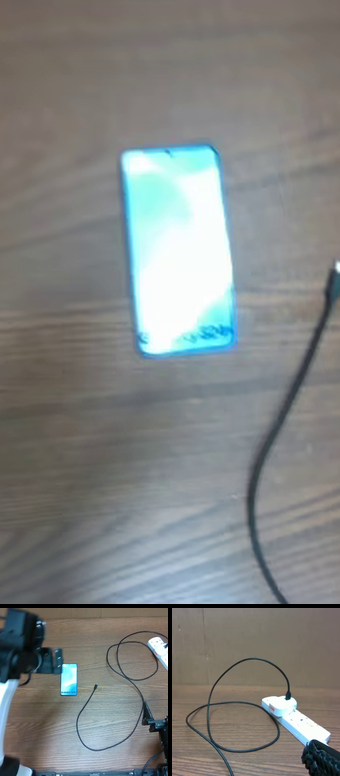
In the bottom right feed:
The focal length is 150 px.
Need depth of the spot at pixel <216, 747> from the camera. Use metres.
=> Maybe 0.299 m.
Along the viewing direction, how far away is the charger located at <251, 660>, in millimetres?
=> That's 592 mm.
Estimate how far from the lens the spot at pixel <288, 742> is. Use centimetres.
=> Approximately 35.5 cm.
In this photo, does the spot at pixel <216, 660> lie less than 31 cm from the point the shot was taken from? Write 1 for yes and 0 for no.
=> 0
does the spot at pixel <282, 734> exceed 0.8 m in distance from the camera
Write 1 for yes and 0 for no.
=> 0
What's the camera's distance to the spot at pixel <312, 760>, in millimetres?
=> Around 96 mm.
